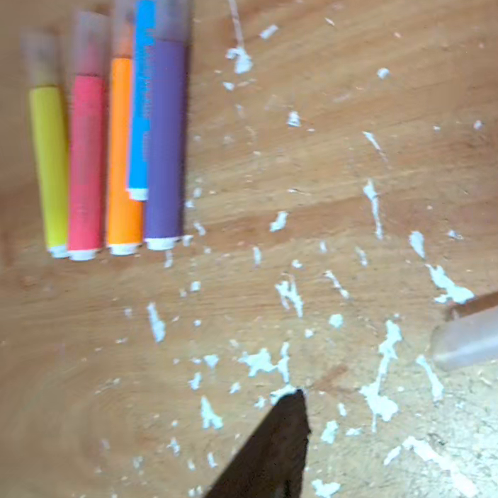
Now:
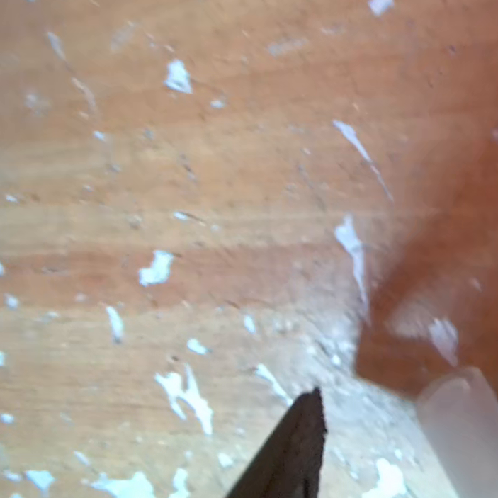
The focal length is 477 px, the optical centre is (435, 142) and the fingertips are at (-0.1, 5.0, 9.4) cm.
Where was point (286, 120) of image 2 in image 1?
[341, 134]
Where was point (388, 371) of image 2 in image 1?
[390, 265]
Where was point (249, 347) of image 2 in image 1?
[322, 260]
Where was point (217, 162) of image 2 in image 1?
[310, 160]
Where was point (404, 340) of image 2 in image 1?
[397, 245]
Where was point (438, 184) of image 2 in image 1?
[411, 157]
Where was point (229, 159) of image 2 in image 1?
[315, 157]
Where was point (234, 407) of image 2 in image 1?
[313, 298]
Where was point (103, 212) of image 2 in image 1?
[256, 193]
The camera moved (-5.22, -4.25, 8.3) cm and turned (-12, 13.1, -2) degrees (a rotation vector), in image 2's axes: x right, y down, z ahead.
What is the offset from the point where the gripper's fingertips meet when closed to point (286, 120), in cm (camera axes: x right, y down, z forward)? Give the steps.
Match in image 1: (341, 134)
Lens distortion: small
With the camera's turn undone = (341, 134) rotated by (12, -13.1, 2) degrees = (217, 21)
Shift in y = 21 - 120 = -99 px
Pixels from centre = 21 - 142 = -121 px
Depth = (focal length * move down - pixels from centre * move ahead) / shift = (477 * (-4.25) - (-121) * 8.3) / (-99) = (-2027.25 - (-1004.3)) / (-99) = -1022.95 / (-99) = 10.3 cm
Right of the camera = (x - centre x) * depth / focal length = (286 - 435) * 10.3 / 477 = -3.2 cm
Down from the camera = (y - centre y) * depth / focal length = (120 - 142) * 10.3 / 477 = -0.5 cm
From the fingertips = (right, down, depth) - fingertips = (-3.2, -0.5, 10.3) - (-0.1, 5.0, 9.4) = (-3.1, -5.5, 0.9) cm
Would closing now pinch that exact spot? no
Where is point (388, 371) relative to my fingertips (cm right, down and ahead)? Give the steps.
Match in image 1: (390, 265)
Lens distortion: small
With the camera's turn undone = (390, 265) rotated by (12, -13.1, 2) degrees = (276, 162)
Shift in y = 162 - 371 = -209 px
Pixels from centre = 162 - 142 = 20 px
Depth = (focal length * move down - pixels from centre * move ahead) / shift = (477 * (-4.25) - 20 * 8.3) / (-209) = (-2027.25 - 166) / (-209) = -2193.25 / (-209) = 10.5 cm
Right of the camera: about -1.0 cm
Down from the camera: about 4.7 cm
From the fingertips = (right, down, depth) - fingertips = (-1.0, 4.7, 10.5) - (-0.1, 5.0, 9.4) = (-0.9, -0.3, 1.1) cm
Would closing now pinch that exact spot? maybe
